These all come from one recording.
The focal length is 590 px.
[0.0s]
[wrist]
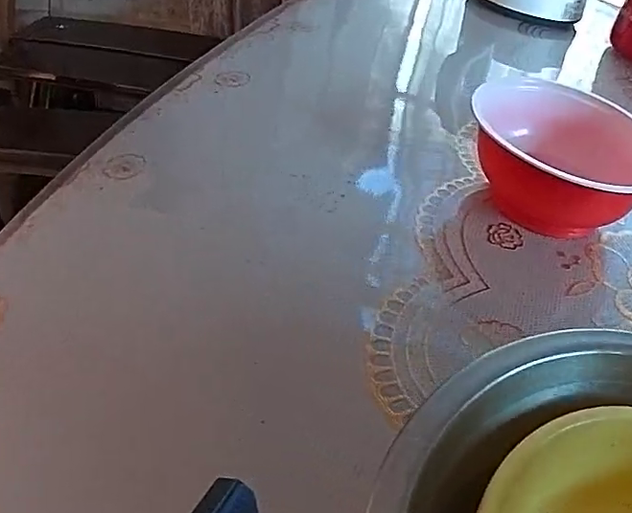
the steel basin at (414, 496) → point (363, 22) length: 18.4 inches
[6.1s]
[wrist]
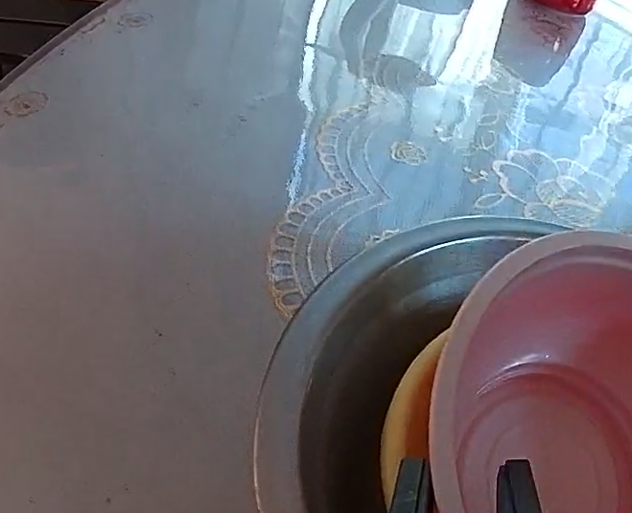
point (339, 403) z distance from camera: 5.6 inches
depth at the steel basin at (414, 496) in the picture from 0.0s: 5.6 inches
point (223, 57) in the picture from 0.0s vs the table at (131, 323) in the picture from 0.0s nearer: the table at (131, 323) in the picture from 0.0s
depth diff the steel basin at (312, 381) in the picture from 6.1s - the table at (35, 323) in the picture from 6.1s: -2.5 inches
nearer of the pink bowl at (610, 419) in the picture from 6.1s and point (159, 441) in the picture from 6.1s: the pink bowl at (610, 419) in the picture from 6.1s
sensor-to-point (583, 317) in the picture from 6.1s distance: 5.9 inches
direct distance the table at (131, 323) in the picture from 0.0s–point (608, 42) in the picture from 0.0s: 22.7 inches
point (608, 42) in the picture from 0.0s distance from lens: 22.4 inches
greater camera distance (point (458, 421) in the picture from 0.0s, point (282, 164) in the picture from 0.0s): point (282, 164) in the picture from 0.0s
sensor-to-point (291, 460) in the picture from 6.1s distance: 4.8 inches
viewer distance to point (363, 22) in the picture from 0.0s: 20.3 inches
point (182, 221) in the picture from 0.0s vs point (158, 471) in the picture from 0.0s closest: point (158, 471) in the picture from 0.0s
